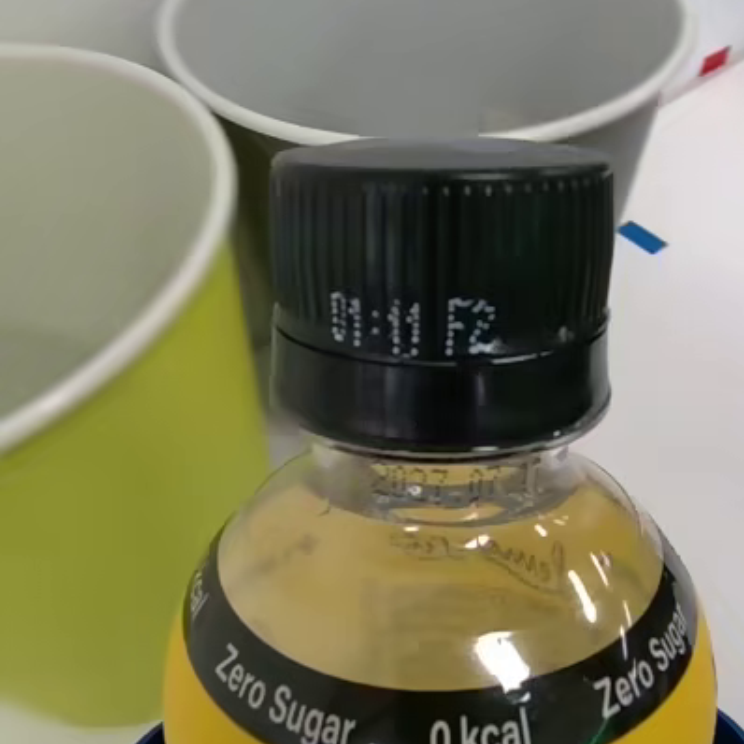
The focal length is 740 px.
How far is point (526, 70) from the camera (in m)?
0.38
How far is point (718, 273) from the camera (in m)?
0.54
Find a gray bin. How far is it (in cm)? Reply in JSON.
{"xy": [430, 25], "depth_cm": 37.3}
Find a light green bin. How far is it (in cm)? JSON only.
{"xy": [113, 548], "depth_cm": 22.6}
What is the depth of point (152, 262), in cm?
30.0
